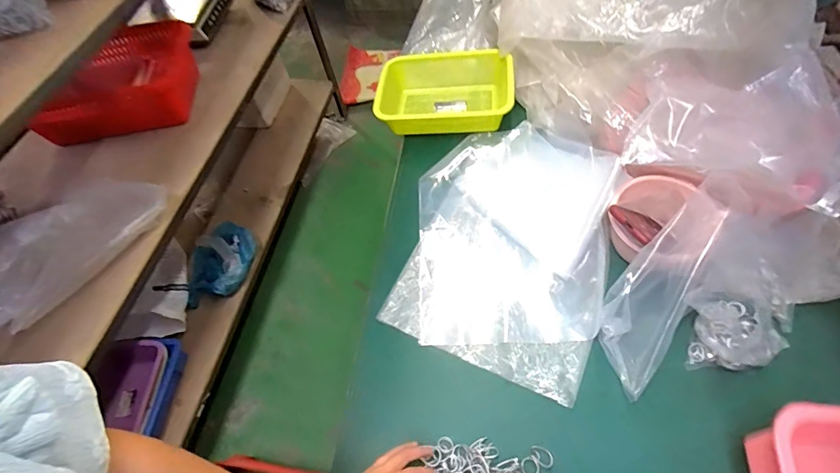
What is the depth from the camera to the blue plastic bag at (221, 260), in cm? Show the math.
Edges: (229, 221), (194, 308)
Physical size across the line of sight ≈ 29.5 cm
Size in the image = √((229 - 194)² + (308 - 221)²) = 94 px
Focal length ≈ 420 px
Depth = focal length · physical size / size in the image = 420 · 29.5 / 94 = 131.8 cm
